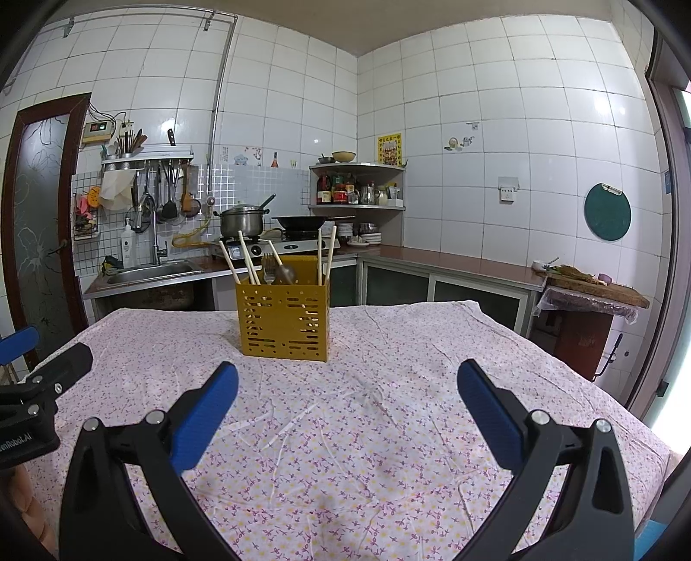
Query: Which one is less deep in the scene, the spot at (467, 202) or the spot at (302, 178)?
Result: the spot at (467, 202)
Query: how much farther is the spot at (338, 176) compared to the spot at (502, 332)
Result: about 58.8 inches
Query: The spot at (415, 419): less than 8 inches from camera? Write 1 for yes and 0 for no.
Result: 0
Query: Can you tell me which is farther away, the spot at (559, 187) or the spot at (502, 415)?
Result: the spot at (559, 187)
